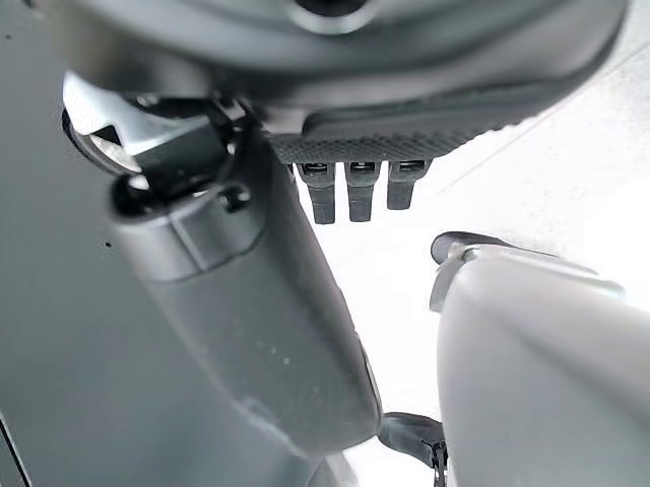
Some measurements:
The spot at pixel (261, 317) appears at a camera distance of 6.3 cm.
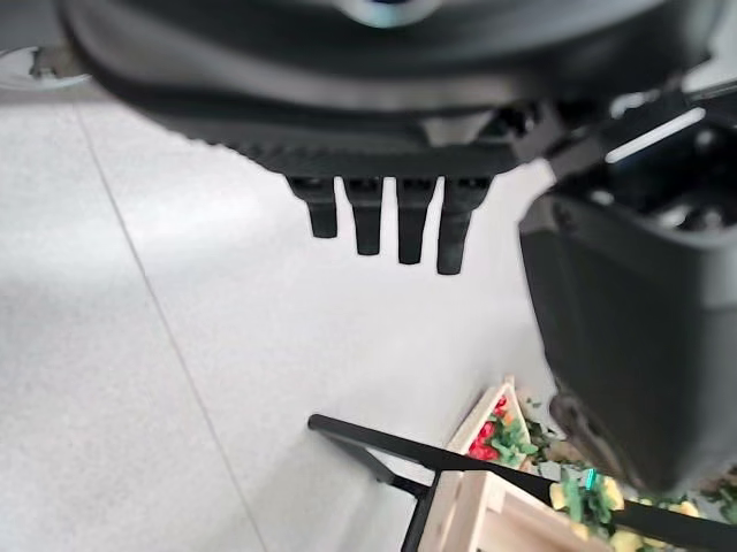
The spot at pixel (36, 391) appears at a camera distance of 39.6 cm.
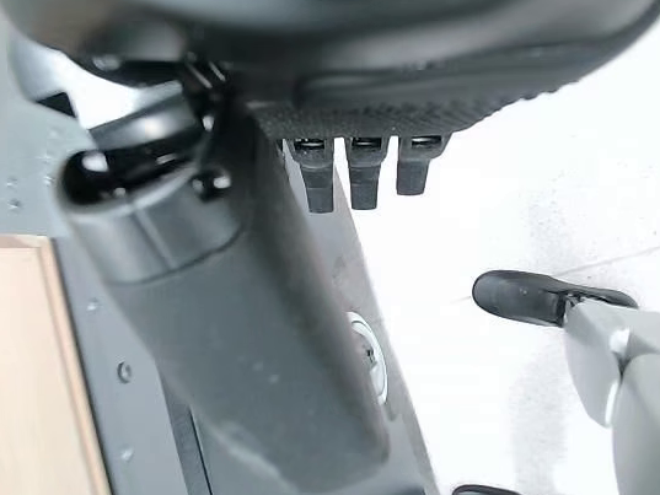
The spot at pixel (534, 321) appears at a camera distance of 49.0 cm.
